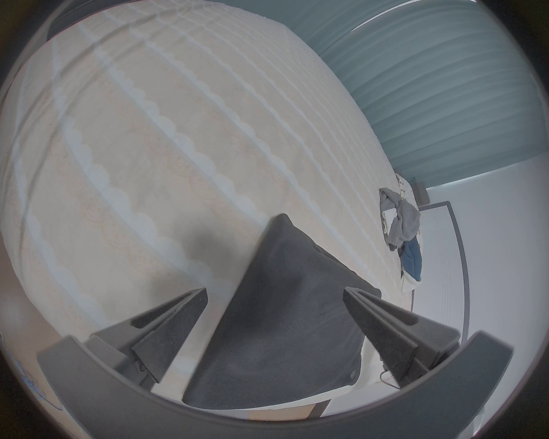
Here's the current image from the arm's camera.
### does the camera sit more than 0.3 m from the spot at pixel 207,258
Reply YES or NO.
NO.

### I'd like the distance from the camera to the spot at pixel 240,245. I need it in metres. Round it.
0.14 m.

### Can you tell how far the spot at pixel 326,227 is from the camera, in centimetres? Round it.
23 cm.

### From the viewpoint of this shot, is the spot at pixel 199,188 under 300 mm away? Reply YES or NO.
YES.

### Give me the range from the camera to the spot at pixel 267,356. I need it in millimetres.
111 mm.

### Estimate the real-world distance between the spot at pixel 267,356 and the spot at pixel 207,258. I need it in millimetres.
110 mm.

